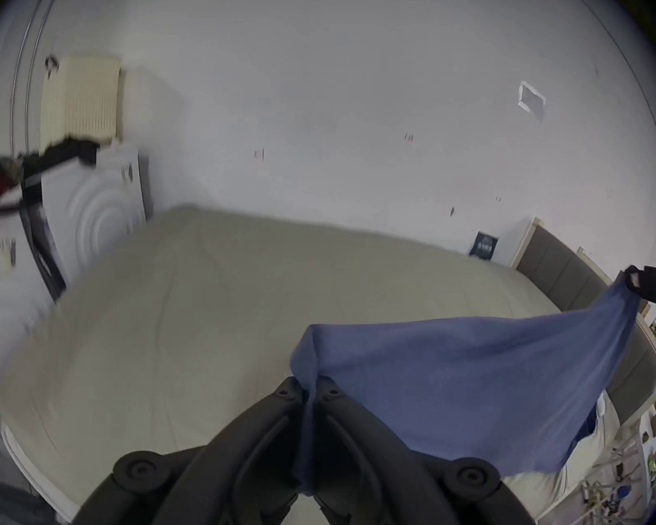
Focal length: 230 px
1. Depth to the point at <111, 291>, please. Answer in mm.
436 millimeters.
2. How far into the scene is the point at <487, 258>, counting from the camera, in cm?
122.1 centimeters.
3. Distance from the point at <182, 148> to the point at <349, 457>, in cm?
125.6 centimeters.
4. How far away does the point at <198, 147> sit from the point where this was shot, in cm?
90.3 centimeters.
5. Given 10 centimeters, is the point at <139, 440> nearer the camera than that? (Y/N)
N.
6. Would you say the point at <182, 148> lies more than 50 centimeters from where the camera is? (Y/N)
Y.
